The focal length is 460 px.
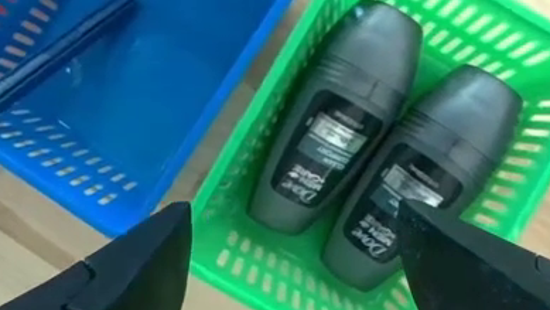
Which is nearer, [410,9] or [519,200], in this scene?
[519,200]

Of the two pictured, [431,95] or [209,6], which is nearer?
[431,95]

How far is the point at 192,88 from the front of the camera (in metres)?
0.229

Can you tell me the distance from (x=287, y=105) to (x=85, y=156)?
99mm

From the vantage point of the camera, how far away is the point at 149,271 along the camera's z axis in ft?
0.246

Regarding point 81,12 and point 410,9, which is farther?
point 81,12

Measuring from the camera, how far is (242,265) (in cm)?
19.5

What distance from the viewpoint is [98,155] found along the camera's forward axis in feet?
0.737

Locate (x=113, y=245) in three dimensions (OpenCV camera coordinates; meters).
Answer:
(-0.028, 0.016, 0.079)

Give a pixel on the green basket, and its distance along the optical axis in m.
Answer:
(546,79), 0.196 m

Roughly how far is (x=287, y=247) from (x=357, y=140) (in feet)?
0.222

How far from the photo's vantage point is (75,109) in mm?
227

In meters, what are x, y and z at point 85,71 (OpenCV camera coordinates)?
(-0.095, -0.042, 0.227)

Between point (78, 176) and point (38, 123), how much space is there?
4.4 centimetres

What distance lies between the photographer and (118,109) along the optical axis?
0.228 meters

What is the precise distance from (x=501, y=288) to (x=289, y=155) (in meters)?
0.132

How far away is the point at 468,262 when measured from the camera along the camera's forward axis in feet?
0.255

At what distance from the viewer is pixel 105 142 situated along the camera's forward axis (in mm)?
228
